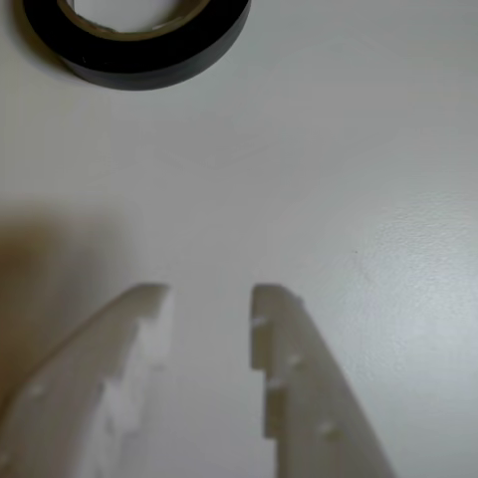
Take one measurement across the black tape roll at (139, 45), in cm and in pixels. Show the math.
Physical size ~ 11.4 cm
Opposite edges: (46, 45), (231, 45)
Size in the image = 231 - 46 = 185 px
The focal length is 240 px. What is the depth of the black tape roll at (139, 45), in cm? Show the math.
Distance = focal length * physical size / size in the image = 240 * 11.4 / 185 = 14.8 cm
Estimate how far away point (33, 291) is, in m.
0.15
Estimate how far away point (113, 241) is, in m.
0.15
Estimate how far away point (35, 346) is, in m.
0.15
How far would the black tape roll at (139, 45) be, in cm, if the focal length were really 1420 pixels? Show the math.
Distance = focal length * physical size / size in the image = 1420 * 11.4 / 185 = 87.5 cm
